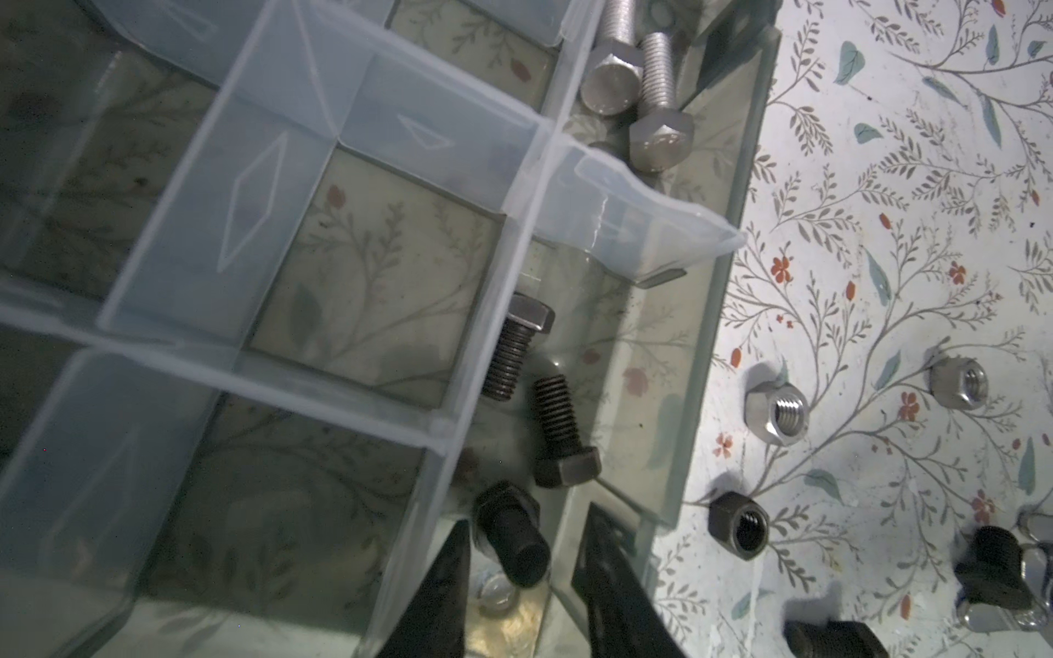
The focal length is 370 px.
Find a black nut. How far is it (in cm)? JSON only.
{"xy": [736, 515], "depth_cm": 15.0}
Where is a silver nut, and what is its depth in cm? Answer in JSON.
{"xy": [776, 405], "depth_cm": 16.8}
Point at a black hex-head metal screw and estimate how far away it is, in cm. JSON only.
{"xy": [568, 464], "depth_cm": 11.8}
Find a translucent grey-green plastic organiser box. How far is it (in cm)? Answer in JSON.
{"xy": [323, 83], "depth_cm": 9.7}
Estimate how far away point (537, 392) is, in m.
0.130
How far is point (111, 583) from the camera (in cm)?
9.2
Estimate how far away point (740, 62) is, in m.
0.137
